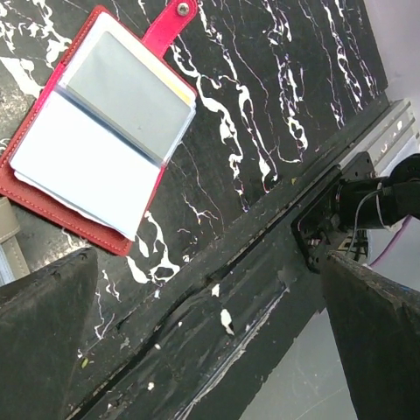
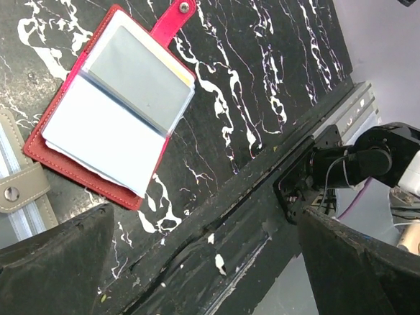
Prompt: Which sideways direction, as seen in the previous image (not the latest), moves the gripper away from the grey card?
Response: right

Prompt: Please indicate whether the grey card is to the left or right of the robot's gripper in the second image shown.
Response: left

